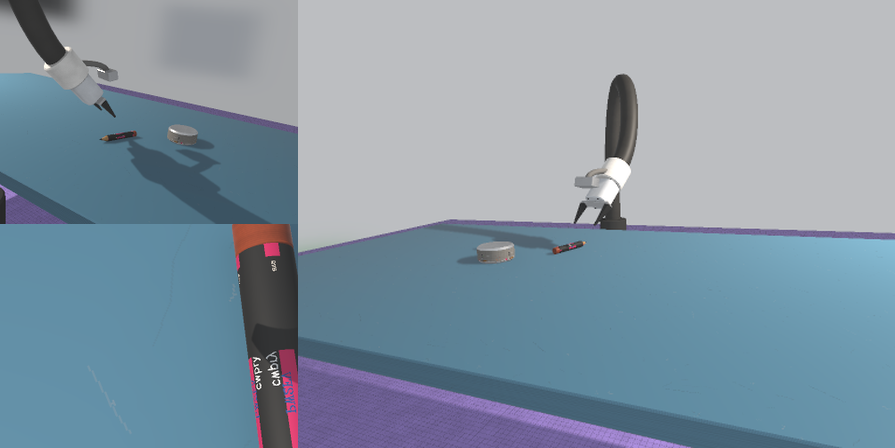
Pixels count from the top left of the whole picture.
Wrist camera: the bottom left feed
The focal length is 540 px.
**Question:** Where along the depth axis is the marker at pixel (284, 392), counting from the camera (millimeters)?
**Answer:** 140

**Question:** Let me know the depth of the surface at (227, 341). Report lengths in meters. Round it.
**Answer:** 0.16

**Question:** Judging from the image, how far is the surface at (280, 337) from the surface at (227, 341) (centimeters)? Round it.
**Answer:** 2

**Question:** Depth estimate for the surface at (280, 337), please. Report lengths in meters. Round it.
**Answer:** 0.14

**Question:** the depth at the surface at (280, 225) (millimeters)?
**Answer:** 154

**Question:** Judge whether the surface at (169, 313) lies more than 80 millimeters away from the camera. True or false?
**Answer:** true

